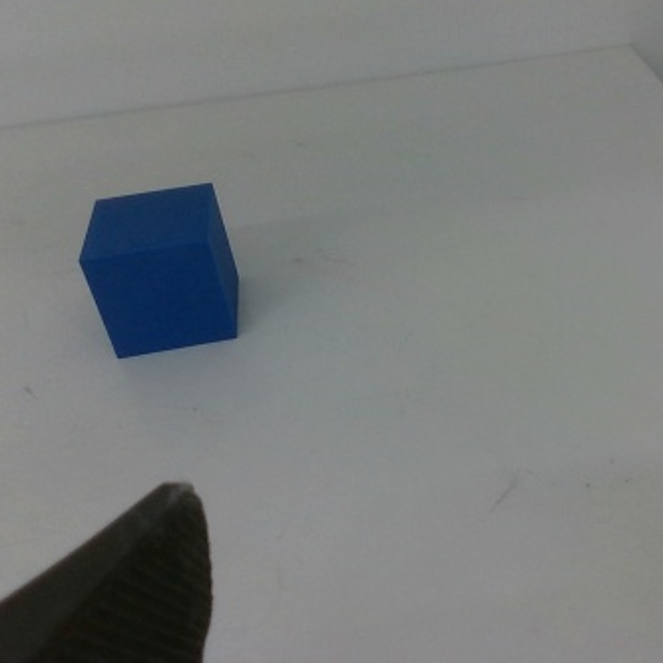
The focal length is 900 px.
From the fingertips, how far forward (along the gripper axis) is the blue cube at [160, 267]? I'd say 243 millimeters.
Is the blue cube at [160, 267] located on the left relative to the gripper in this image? Yes
